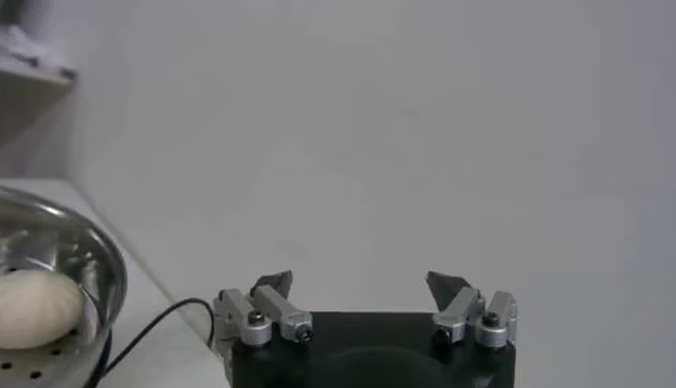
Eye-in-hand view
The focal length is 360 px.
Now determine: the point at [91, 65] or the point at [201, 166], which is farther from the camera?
point at [91, 65]
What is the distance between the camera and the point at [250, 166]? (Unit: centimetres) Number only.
53.2
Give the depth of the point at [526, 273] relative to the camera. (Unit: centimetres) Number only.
33.1
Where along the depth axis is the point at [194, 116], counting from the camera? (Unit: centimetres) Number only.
60.1
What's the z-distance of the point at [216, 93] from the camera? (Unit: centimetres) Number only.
56.9
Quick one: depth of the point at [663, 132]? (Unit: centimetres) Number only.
28.3
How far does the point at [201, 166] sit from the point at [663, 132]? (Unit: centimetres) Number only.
57.8
